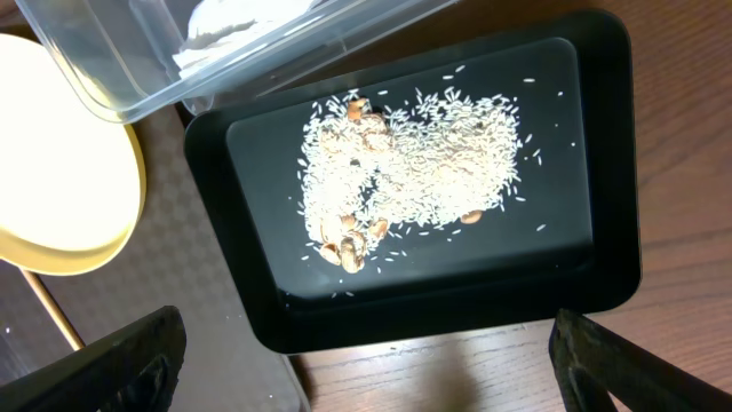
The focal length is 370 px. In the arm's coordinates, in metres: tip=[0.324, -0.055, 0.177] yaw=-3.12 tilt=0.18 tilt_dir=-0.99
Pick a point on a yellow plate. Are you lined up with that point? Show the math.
Yellow plate: at (72, 166)
Where the gripper would land: (389, 184)
Gap right in the picture ≈ -0.258 m
Gap up in the picture ≈ 0.008 m
Picture right, in the arm's axes = (cos(yaw), sin(yaw)) = (cos(-3.12), sin(-3.12)) = (-1.000, -0.022)
Picture up, in the arm's axes = (-sin(yaw), cos(yaw)) = (0.022, -1.000)
Move = gap right × picture right + gap up × picture up = -0.258 × (-1.000, -0.022) + 0.008 × (0.022, -1.000) = (0.258, -0.002) m
New position = tip + move = (0.324, -0.055) + (0.258, -0.002) = (0.582, -0.057) m
Length of the move = √(0.258² + (-0.002)²) = 0.258 m
Lined up (within 0.02 m)? 0.258 ≥ 0.02, so no
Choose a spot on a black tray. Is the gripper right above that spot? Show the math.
Black tray: at (511, 272)
Where the gripper would land: (389, 184)
Gap right in the picture ≈ 0.097 m
Gap up in the picture ≈ -0.068 m
Picture right, in the arm's axes = (cos(yaw), sin(yaw)) = (cos(-3.12), sin(-3.12)) = (-1.000, -0.022)
Picture up, in the arm's axes = (-sin(yaw), cos(yaw)) = (0.022, -1.000)
Move = gap right × picture right + gap up × picture up = 0.097 × (-1.000, -0.022) + (-0.068) × (0.022, -1.000) = (-0.098, 0.066) m
New position = tip + move = (0.324, -0.055) + (-0.098, 0.066) = (0.226, 0.011) m
Length of the move = √((-0.098)² + 0.066²) = 0.118 m
Lined up (within 0.02 m)? 0.118 ≥ 0.02, so no
